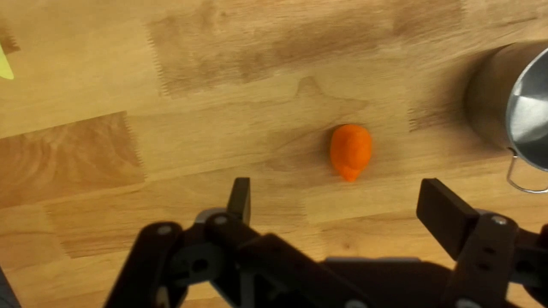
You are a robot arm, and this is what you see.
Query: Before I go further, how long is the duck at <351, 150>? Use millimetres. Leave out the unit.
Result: 51
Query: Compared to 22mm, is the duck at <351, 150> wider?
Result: Yes.
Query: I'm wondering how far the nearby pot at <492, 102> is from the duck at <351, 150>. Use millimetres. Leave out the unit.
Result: 106
